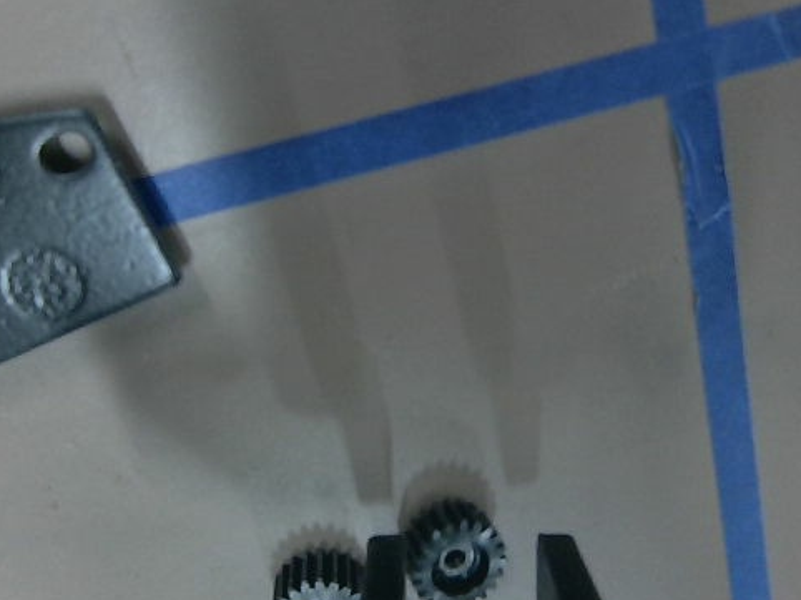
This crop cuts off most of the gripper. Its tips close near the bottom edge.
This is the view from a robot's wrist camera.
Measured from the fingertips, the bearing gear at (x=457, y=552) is 1.5 centimeters away.
